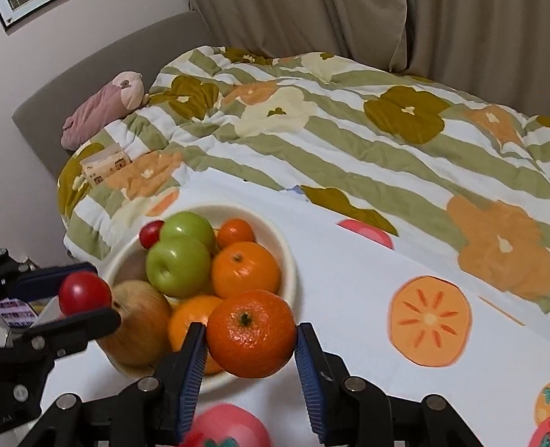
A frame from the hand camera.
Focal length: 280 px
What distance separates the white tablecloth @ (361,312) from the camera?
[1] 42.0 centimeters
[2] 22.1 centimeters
[2]
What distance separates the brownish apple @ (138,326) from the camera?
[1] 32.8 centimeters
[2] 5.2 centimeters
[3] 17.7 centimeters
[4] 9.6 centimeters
[3]
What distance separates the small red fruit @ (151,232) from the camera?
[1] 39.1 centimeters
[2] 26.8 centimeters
[2]
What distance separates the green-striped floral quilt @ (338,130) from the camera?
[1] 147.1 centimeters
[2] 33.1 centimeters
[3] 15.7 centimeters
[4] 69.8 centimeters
[4]
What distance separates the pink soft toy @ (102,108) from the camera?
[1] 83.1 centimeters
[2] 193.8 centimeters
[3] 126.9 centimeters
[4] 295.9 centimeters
[1]
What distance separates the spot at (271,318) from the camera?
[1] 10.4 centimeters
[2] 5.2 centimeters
[1]
